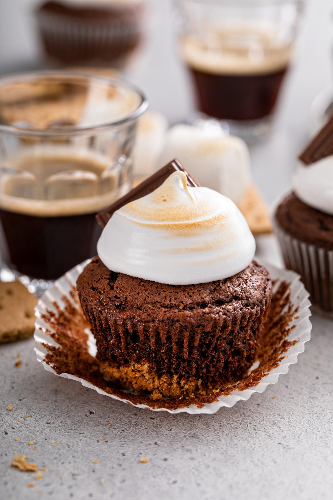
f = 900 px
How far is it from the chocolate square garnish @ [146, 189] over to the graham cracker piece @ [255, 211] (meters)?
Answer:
0.128 meters.
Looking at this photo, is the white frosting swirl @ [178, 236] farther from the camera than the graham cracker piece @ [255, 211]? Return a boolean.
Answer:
False
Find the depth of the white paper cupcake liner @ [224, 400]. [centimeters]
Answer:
31.2 centimeters.
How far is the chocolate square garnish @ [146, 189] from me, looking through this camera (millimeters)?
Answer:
333 millimeters.
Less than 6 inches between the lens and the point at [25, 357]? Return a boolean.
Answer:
False
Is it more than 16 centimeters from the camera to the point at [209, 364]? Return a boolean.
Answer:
True
